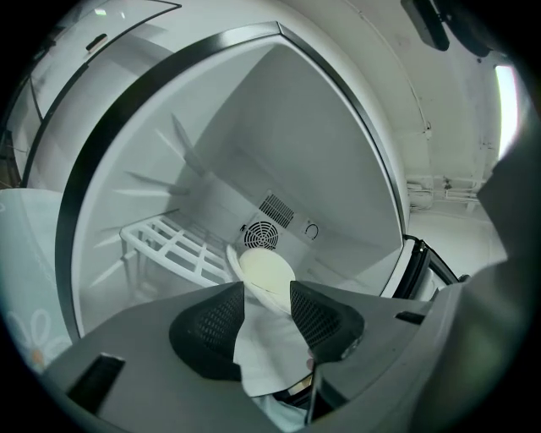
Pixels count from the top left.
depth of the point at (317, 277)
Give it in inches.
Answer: Approx. 11.8 in
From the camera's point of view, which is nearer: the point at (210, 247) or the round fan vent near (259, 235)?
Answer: The point at (210, 247)
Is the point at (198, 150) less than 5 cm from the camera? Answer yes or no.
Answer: No
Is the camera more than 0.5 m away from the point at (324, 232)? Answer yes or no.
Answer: No
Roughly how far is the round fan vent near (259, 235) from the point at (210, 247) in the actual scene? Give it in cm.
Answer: Approx. 12.0 cm
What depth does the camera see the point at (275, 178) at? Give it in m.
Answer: Approx. 0.271 m
